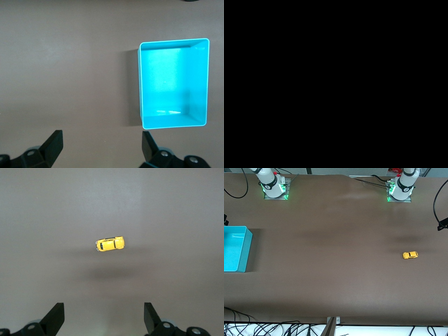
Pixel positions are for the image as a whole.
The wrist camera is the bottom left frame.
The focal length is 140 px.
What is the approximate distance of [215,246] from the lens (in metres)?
0.54

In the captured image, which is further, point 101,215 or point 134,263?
point 134,263

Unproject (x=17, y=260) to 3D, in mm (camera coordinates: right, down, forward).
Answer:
(-388, 30, 546)

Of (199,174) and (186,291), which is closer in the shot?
(199,174)

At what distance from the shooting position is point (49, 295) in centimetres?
58.5

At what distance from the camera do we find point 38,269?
0.56 m

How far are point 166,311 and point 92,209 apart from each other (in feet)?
1.78

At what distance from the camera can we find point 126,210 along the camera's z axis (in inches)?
19.85

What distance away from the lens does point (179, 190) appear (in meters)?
0.49

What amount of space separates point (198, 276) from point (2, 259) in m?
0.82

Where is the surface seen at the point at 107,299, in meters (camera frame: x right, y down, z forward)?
(-0.022, 0.200, 0.591)

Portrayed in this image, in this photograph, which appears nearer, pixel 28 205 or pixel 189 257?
pixel 28 205

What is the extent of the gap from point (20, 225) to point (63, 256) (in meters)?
0.20

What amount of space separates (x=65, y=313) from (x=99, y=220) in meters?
0.43

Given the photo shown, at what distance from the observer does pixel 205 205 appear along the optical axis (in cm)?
50.2

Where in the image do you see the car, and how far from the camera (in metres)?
(110, 244), 0.503 metres

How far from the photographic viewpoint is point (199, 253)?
546 mm

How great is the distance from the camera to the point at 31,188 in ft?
1.58
